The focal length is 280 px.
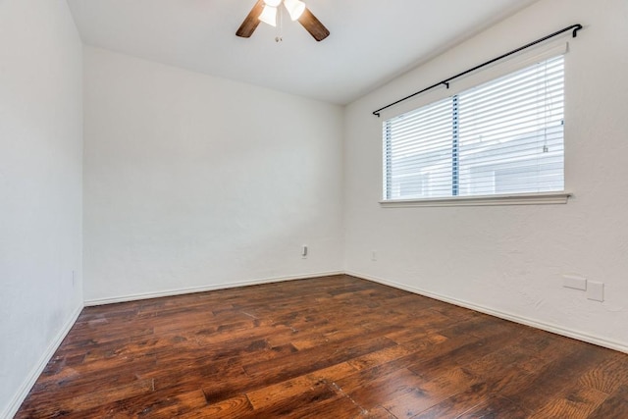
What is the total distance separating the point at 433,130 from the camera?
116 inches

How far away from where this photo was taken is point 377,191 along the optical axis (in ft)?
11.7

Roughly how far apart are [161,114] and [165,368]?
2.43 meters

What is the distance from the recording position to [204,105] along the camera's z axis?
314cm

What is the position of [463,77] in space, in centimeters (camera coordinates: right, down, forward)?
(137, -121, 259)

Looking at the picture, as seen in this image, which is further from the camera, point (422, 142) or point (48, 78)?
point (422, 142)

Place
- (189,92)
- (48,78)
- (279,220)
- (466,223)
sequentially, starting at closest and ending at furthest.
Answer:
(48,78)
(466,223)
(189,92)
(279,220)

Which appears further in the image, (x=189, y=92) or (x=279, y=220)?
(x=279, y=220)

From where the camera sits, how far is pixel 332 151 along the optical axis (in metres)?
4.05

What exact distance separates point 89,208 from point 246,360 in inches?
83.3

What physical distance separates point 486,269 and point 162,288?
3.08 meters

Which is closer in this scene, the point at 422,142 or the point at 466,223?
the point at 466,223

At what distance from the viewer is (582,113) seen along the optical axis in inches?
74.4

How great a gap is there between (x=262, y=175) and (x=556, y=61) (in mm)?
2860

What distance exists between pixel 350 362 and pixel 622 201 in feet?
6.28

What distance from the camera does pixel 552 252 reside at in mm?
2027

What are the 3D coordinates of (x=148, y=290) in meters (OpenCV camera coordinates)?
(-1.65, 0.81, 2.84)

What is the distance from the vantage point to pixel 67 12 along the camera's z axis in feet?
6.92

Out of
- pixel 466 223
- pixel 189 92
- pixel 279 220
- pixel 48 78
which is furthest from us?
pixel 279 220

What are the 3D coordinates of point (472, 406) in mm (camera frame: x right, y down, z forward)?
(684, 852, 1224)

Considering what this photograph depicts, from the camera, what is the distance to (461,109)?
2662mm

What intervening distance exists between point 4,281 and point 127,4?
6.71ft

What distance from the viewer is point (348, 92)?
3682 millimetres
